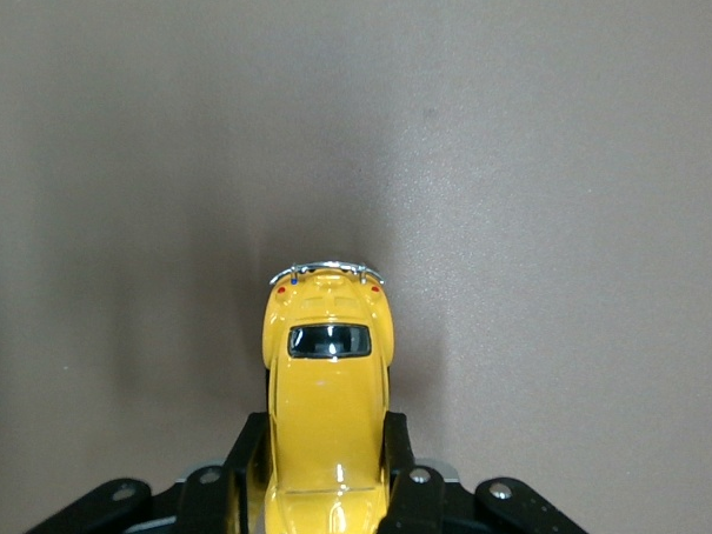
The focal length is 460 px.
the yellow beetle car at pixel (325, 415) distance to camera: 140 mm
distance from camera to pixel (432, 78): 165 mm
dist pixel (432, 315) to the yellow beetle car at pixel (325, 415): 58 mm
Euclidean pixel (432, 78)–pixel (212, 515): 151 mm
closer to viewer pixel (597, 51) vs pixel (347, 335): pixel (347, 335)
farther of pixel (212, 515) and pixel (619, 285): pixel (619, 285)
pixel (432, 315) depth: 174 mm
